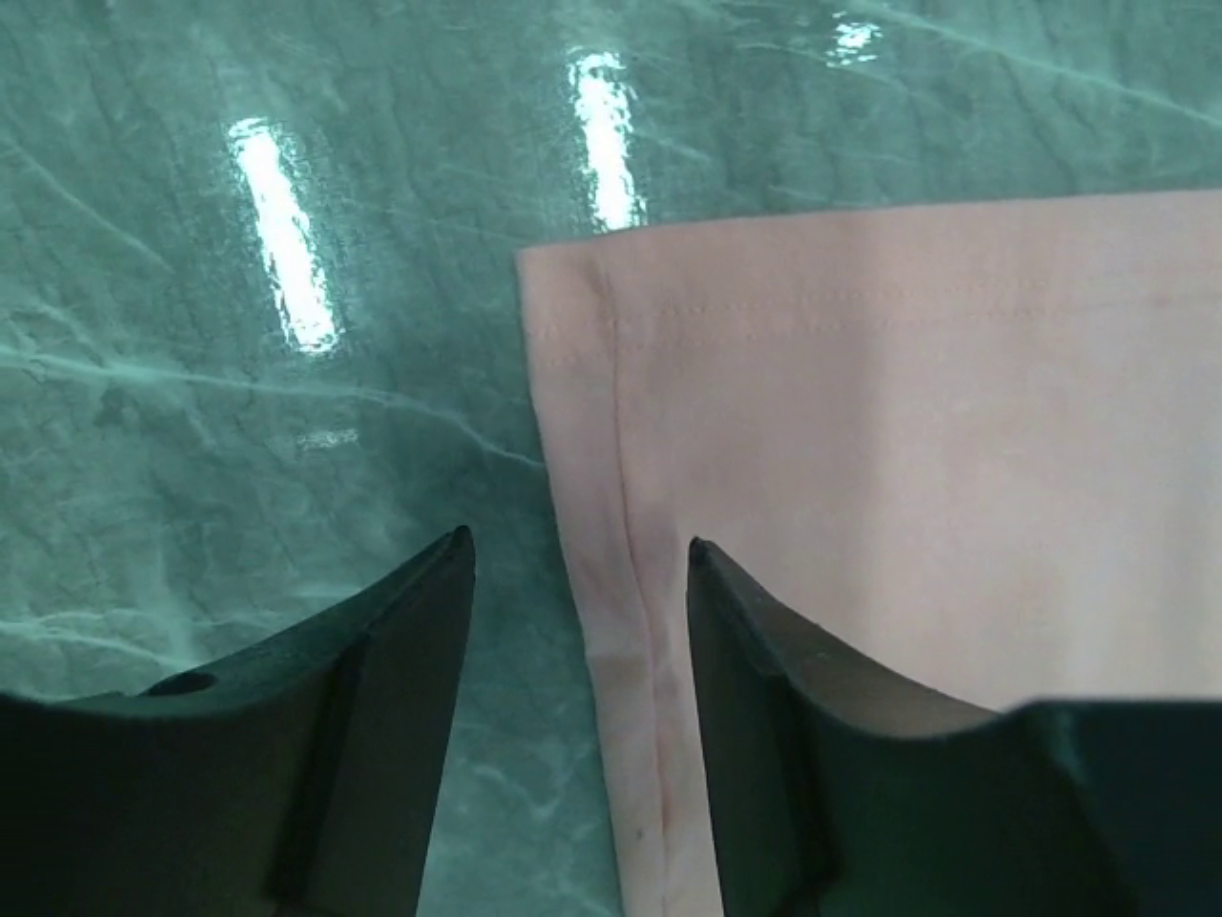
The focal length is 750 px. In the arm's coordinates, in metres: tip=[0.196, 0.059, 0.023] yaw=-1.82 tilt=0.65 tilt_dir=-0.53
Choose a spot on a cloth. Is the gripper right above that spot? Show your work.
Cloth: at (940, 419)
Going straight down, the gripper lands at: (566, 524)
Offset right in the picture ≈ 0.088 m
Offset up in the picture ≈ 0.020 m
Picture right, in the arm's axes = (cos(yaw), sin(yaw)) = (cos(-1.82), sin(-1.82)) = (-0.247, -0.969)
Picture up, in the arm's axes = (-sin(yaw), cos(yaw)) = (0.969, -0.247)
Move = offset right · picture right + offset up · picture up = 0.088 · (-0.247, -0.969) + 0.020 · (0.969, -0.247) = (-0.002, -0.090) m
Goal = tip + move = (0.196, 0.059) + (-0.002, -0.090) = (0.194, -0.031) m
Distance to move = √((-0.002)² + (-0.090)²) = 0.090 m
Lined up (within 0.02 m)? 0.090 ≥ 0.02, so no
